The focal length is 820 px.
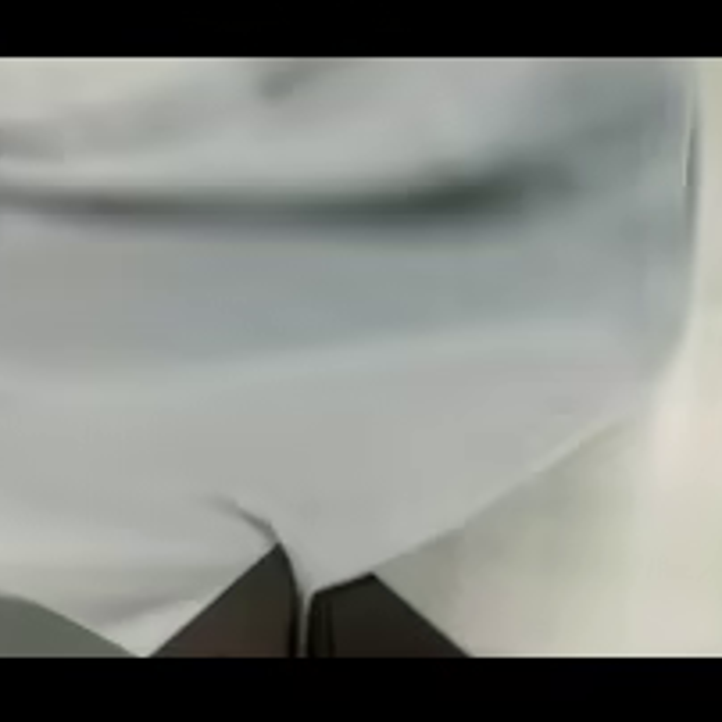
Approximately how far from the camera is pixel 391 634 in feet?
0.451

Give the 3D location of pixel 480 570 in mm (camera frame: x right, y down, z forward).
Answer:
(55, 96, 376)

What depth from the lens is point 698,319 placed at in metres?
0.341

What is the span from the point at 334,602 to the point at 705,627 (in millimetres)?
244

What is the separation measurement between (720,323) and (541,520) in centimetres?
10.9

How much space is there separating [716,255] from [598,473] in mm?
99

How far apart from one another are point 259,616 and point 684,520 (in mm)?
249

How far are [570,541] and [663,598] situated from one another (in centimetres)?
4.2

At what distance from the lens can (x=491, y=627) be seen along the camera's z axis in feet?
1.232

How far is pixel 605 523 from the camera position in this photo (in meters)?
0.355

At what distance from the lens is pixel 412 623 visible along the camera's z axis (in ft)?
0.474

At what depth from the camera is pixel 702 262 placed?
0.342 m

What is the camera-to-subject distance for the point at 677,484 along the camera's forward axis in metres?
0.344

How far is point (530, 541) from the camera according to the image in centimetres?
36.7

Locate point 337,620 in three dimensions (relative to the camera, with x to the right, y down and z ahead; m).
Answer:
(-0.004, 0.049, 0.151)

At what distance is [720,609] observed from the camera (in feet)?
1.116

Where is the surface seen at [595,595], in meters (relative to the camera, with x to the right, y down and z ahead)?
(0.101, 0.101, 0.359)
